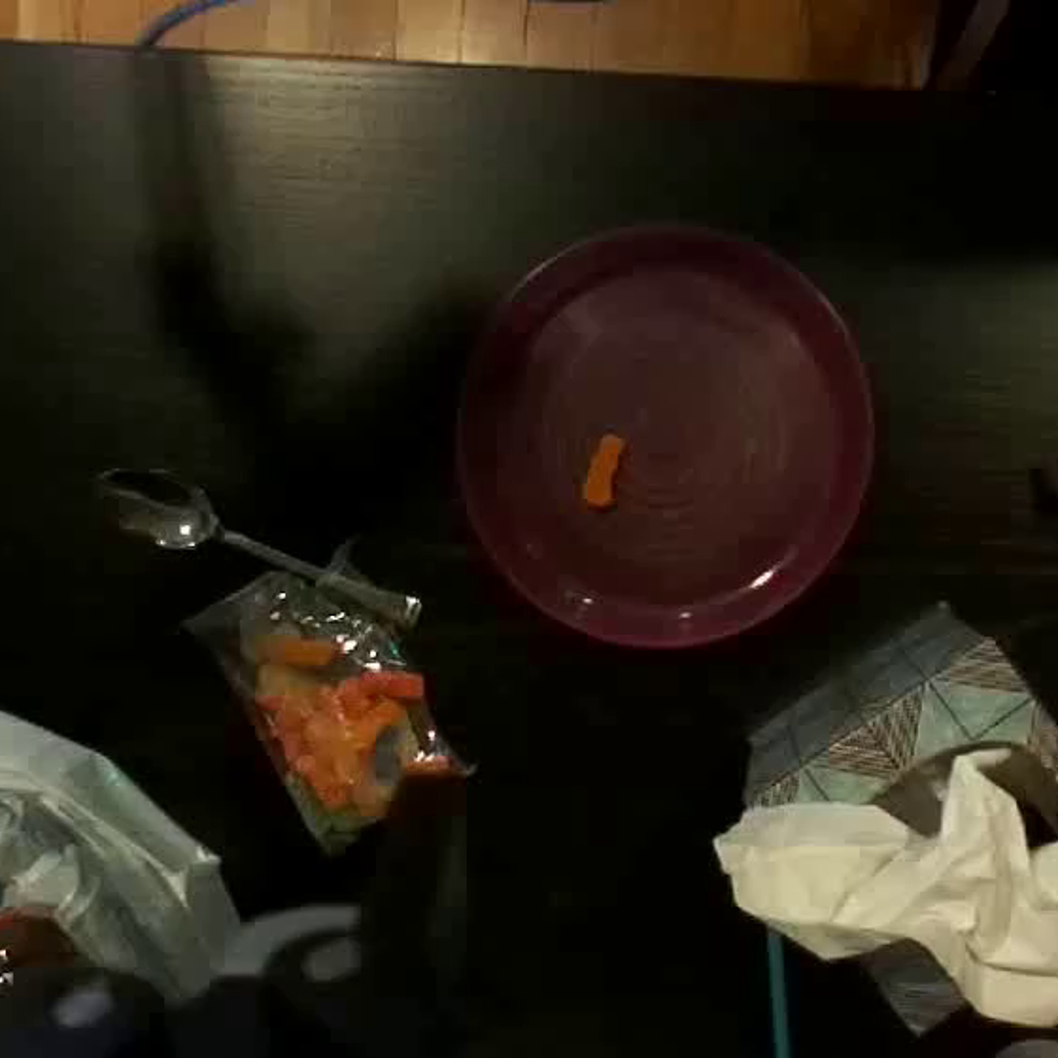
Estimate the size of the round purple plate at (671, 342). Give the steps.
Physical span ≈ 18.4 cm
Edges: (617, 643), (713, 235)
Span in pixels = sqrt((713 - 617)^2 + (643 - 235)^2) = 419 px
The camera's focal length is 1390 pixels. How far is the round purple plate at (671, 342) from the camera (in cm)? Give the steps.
Depth = focal length * physical span / span in pixels = 1390 * 18.4 / 419 = 61.0 cm
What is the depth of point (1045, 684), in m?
0.63
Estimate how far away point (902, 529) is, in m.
0.63
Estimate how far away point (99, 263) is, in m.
0.66
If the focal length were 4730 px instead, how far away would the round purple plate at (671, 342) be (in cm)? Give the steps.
Depth = focal length * physical span / span in pixels = 4730 * 18.4 / 419 = 207.7 cm
